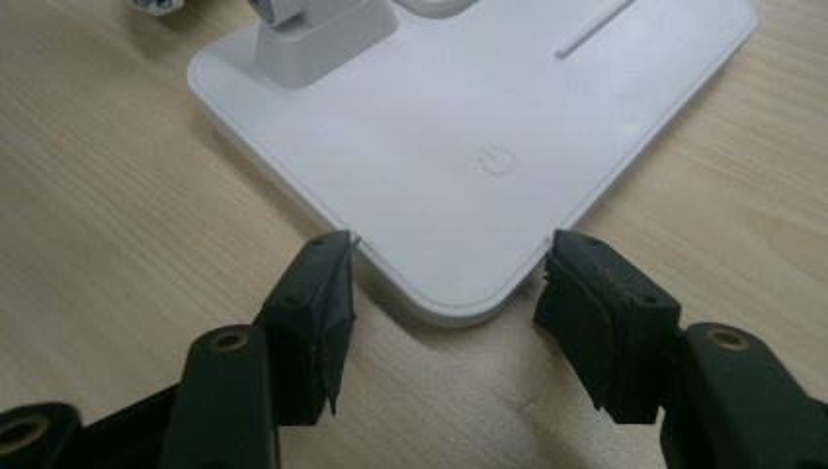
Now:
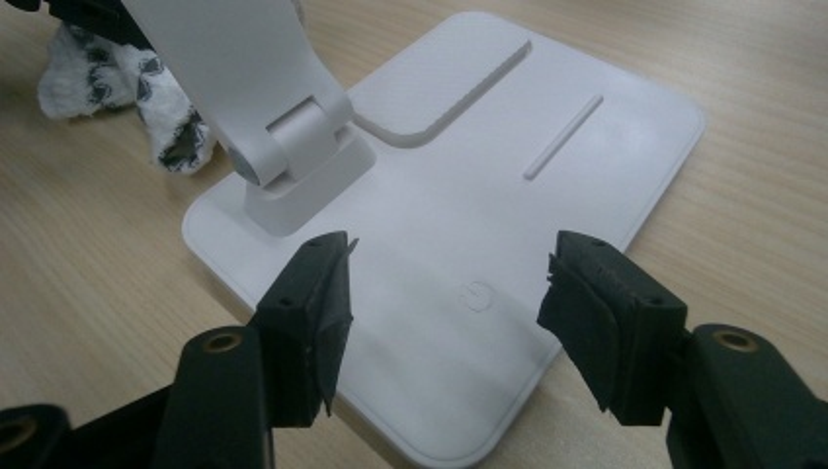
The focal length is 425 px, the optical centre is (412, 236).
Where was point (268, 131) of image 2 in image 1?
out of view
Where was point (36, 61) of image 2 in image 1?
out of view
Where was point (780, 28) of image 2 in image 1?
out of view
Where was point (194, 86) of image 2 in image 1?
out of view
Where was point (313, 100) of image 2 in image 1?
out of view
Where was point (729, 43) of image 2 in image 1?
out of view
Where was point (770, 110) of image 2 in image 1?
out of view
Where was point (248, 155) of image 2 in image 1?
out of view
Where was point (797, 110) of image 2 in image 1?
out of view
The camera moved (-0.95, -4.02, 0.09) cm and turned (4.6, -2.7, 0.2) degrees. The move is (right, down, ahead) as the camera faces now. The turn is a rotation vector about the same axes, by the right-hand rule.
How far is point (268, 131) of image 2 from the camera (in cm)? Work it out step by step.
Match in image 1: out of view, so can't triangulate
Estimated depth ≈ 12.1 cm
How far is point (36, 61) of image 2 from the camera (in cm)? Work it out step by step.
Match in image 1: out of view, so can't triangulate
Estimated depth ≈ 23.2 cm
